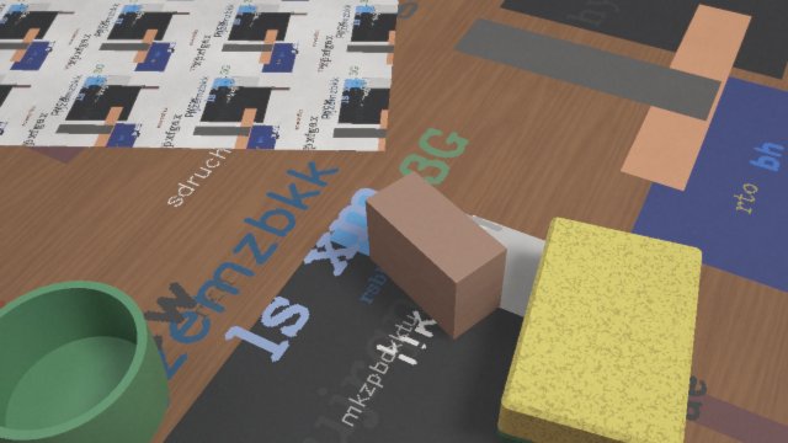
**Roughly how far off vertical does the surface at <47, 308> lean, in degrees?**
0

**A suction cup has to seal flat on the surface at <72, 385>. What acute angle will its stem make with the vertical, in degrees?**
0

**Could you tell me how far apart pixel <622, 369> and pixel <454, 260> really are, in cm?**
7

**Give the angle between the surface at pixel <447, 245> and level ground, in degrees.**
0

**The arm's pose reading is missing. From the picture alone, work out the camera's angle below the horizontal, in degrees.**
48

